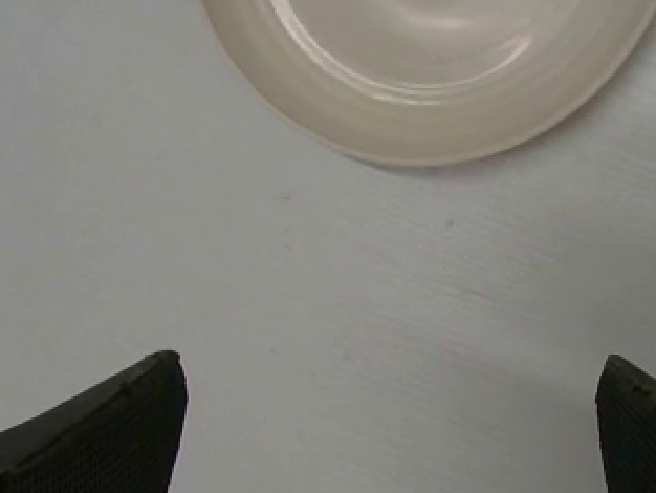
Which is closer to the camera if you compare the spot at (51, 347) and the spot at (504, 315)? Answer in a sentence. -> It's the spot at (504, 315).
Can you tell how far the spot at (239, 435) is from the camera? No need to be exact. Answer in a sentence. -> That's 16 inches.
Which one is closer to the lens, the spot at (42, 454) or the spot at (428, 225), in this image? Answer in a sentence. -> That would be the spot at (42, 454).
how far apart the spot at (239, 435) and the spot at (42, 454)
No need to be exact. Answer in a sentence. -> It comes to 13 inches.
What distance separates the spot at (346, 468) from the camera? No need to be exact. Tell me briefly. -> 15 inches.
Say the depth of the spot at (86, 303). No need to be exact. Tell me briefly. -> Roughly 17 inches.
